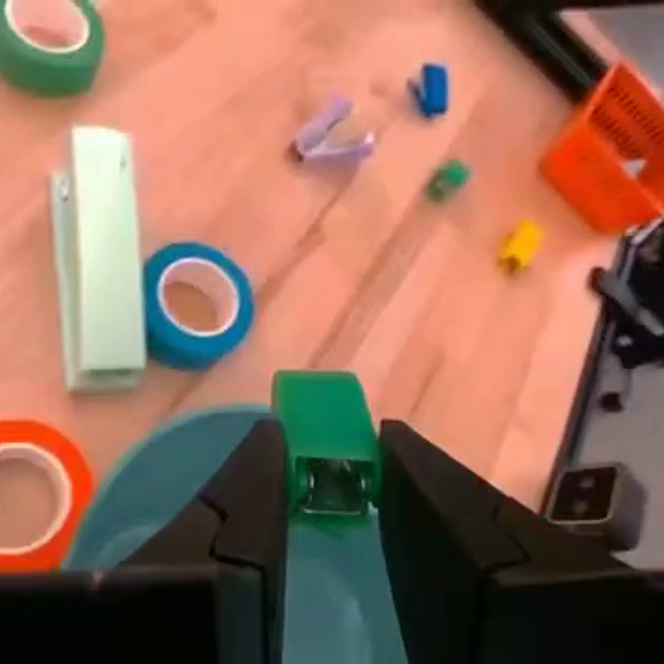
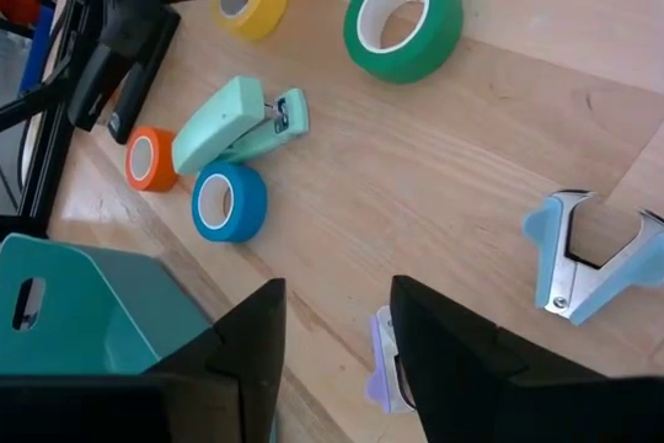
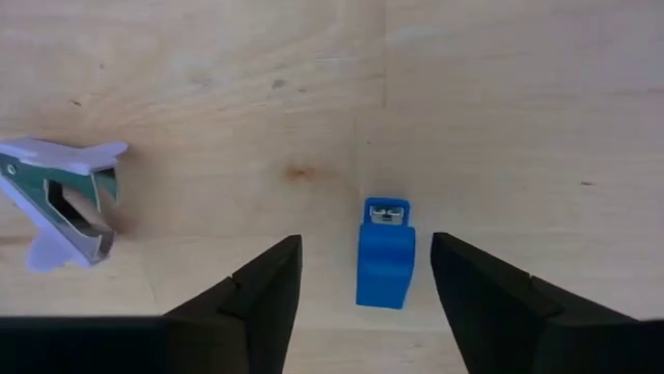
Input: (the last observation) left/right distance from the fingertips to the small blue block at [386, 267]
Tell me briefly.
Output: Looks like 6 mm right.
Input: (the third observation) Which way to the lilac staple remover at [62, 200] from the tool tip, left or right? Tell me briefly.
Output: Easy: left.
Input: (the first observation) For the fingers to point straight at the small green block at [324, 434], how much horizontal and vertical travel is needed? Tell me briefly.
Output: You'd go 1 mm left and 4 mm up.
